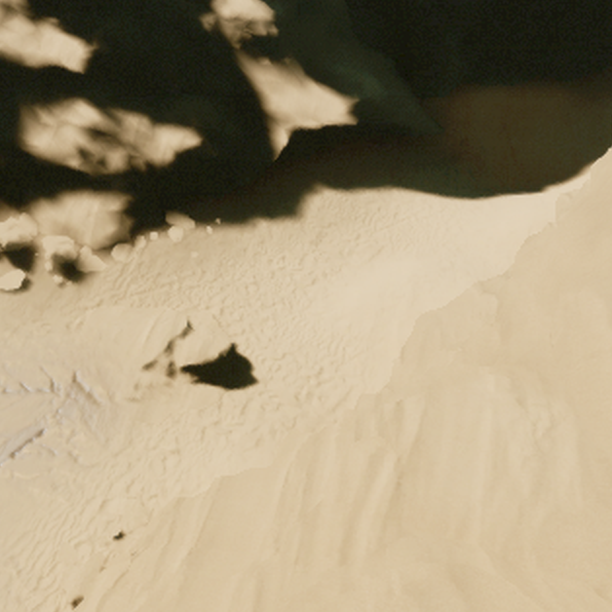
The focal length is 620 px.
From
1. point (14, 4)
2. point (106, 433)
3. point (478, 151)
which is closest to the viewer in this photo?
point (106, 433)

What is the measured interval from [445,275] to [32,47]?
1650 centimetres

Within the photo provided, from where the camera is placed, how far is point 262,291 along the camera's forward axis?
72.7 feet

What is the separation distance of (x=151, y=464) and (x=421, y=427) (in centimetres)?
828

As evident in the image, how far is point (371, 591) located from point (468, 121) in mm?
27158

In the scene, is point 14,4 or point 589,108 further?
point 589,108

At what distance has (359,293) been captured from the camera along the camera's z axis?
22327 mm

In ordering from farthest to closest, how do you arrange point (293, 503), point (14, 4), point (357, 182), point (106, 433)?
1. point (357, 182)
2. point (14, 4)
3. point (106, 433)
4. point (293, 503)

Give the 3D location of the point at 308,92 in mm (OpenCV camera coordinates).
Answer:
(-4, -9112, 25803)

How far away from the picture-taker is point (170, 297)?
68.7 feet

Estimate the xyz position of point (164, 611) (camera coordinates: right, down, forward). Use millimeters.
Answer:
(-2668, 5490, 11716)

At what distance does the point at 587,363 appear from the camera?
1170 cm

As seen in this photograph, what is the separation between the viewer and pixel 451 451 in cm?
1070

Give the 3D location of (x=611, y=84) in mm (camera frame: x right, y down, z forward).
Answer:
(14831, -11151, 32088)

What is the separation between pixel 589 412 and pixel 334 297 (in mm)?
11777

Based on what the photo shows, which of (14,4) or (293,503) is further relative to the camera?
(14,4)

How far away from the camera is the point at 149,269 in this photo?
2134 cm

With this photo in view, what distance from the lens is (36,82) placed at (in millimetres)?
20263

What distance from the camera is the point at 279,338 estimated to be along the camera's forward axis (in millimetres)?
20512

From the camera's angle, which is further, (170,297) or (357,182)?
(357,182)

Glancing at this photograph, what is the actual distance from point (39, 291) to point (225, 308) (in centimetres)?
614

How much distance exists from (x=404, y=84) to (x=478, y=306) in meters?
15.6

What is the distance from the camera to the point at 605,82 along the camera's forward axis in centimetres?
3199
